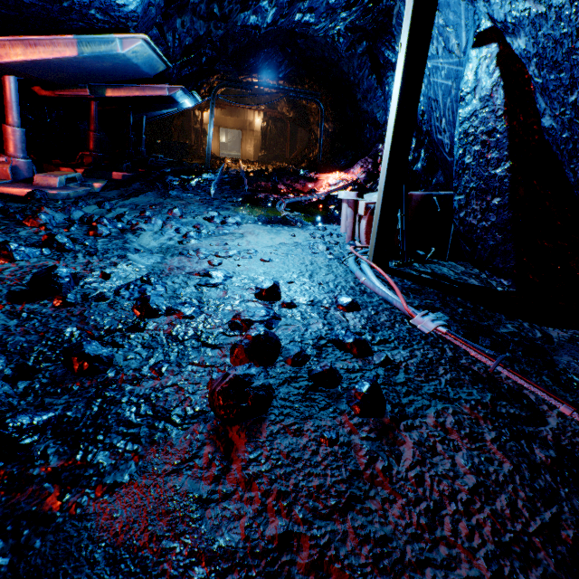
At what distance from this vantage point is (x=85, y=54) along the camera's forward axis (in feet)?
12.3

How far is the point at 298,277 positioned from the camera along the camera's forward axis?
107 inches

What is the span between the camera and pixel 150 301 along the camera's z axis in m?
1.88

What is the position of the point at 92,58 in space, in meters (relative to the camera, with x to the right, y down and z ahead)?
(-2.65, -3.12, 3.90)

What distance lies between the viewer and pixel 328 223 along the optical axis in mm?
5598

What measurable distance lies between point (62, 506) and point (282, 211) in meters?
5.86

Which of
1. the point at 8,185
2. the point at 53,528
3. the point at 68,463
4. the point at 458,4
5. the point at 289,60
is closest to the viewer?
the point at 53,528

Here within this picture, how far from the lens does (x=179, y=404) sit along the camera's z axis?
4.26 feet

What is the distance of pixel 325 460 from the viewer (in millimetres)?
1127

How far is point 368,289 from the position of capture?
2.63 meters

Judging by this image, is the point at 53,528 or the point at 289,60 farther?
the point at 289,60

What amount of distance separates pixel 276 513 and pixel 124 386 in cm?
88

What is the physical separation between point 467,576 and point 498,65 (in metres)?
3.15

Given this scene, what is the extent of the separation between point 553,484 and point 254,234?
11.8 feet

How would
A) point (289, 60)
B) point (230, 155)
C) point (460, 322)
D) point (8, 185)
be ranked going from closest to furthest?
point (460, 322), point (8, 185), point (289, 60), point (230, 155)

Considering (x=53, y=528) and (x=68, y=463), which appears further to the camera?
(x=68, y=463)

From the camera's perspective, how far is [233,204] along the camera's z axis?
6059 mm

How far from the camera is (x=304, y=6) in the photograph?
527 centimetres

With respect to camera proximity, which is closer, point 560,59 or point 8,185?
point 560,59

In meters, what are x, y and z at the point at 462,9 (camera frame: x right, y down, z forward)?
(1.76, -2.84, 2.94)

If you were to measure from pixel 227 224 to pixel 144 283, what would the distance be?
238 cm

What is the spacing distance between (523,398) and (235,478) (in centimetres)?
157

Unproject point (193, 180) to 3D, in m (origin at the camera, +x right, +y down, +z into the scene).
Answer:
(-2.91, -3.29, 8.75)
